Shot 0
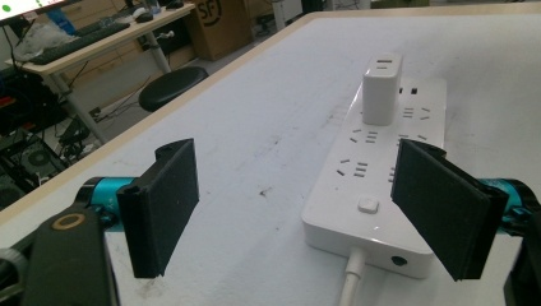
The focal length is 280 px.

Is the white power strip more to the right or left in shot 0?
right
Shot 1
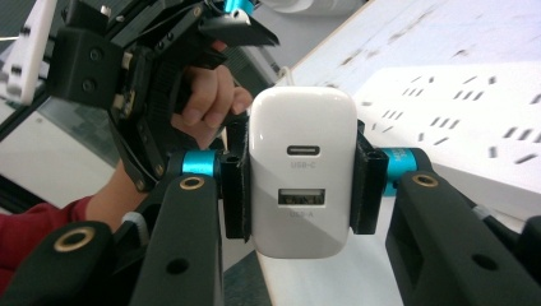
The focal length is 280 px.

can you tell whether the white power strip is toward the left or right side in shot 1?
right
